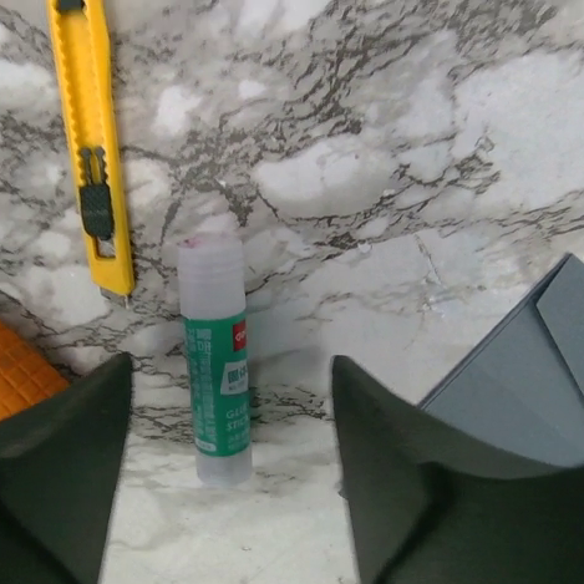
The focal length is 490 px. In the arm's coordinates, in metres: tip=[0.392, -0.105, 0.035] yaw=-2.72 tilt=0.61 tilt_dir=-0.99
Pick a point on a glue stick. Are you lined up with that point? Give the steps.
Glue stick: pixel (209, 258)
Spot straight below the gripper: (232, 366)
Gap right in the image ≈ -0.006 m
Gap up in the image ≈ 0.032 m
Image right, in the arm's axes = (cos(yaw), sin(yaw)) = (cos(-2.72), sin(-2.72)) = (-0.912, -0.409)
Image up, in the arm's axes = (-sin(yaw), cos(yaw)) = (0.409, -0.912)
Move = gap right × image right + gap up × image up = -0.006 × (-0.912, -0.409) + 0.032 × (0.409, -0.912) = (0.019, -0.027) m
New position = tip + move = (0.392, -0.105) + (0.019, -0.027) = (0.411, -0.132) m
Distance to move = √(0.019² + (-0.027)²) = 0.033 m
Lined up (within 0.02 m)? 0.033 ≥ 0.02, so no
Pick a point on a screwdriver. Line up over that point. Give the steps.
Screwdriver: pixel (3, 374)
Spot straight below the gripper: (232, 366)
Gap right in the image ≈ -0.073 m
Gap up in the image ≈ -0.004 m
Image right, in the arm's axes = (cos(yaw), sin(yaw)) = (cos(-2.72), sin(-2.72)) = (-0.912, -0.409)
Image up, in the arm's axes = (-sin(yaw), cos(yaw)) = (0.409, -0.912)
Move = gap right × image right + gap up × image up = -0.073 × (-0.912, -0.409) + (-0.004) × (0.409, -0.912) = (0.065, 0.034) m
New position = tip + move = (0.392, -0.105) + (0.065, 0.034) = (0.457, -0.071) m
Distance to move = √(0.065² + 0.034²) = 0.073 m
Lined up before the move (within 0.02 m)? 0.073 ≥ 0.02, so no
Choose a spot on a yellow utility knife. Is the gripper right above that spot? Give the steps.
Yellow utility knife: pixel (77, 21)
Spot straight below the gripper: (232, 366)
Gap right in the image ≈ -0.043 m
Gap up in the image ≈ 0.097 m
Image right, in the arm's axes = (cos(yaw), sin(yaw)) = (cos(-2.72), sin(-2.72)) = (-0.912, -0.409)
Image up, in the arm's axes = (-sin(yaw), cos(yaw)) = (0.409, -0.912)
Move = gap right × image right + gap up × image up = -0.043 × (-0.912, -0.409) + 0.097 × (0.409, -0.912) = (0.079, -0.071) m
New position = tip + move = (0.392, -0.105) + (0.079, -0.071) = (0.471, -0.176) m
Distance to move = √(0.079² + (-0.071)²) = 0.106 m
Lined up (within 0.02 m)? 0.106 ≥ 0.02, so no
